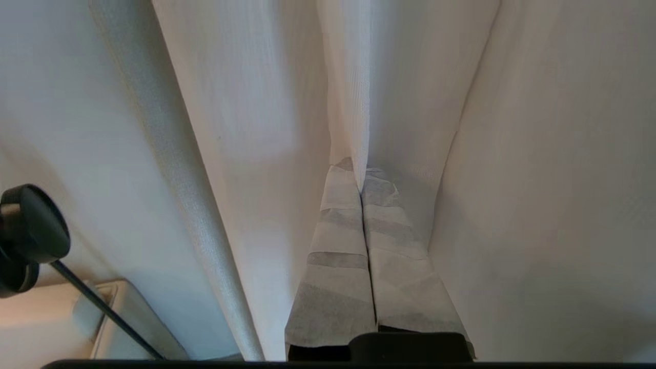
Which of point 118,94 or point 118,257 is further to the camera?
point 118,257

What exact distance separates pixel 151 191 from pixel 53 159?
164mm

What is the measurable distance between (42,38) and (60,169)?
22.8 centimetres

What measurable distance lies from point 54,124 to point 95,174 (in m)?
0.105

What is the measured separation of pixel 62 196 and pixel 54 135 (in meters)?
0.130

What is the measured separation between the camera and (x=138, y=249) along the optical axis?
748 mm

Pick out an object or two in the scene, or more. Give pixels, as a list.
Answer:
- fabric (351, 93)
- cable (110, 311)

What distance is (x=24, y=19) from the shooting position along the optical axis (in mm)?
461

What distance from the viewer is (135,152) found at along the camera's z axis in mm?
603

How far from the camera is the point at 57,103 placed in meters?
0.532

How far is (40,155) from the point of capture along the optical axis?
22.82 inches

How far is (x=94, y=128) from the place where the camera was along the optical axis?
566mm

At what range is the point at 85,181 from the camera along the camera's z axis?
623 millimetres

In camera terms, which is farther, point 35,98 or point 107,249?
point 107,249

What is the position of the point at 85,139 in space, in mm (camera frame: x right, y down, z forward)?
(-413, -96, 575)

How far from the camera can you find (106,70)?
512 millimetres

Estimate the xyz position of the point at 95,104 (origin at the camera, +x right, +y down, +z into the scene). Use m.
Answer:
(-0.373, -0.146, 0.541)

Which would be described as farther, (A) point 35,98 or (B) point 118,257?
(B) point 118,257
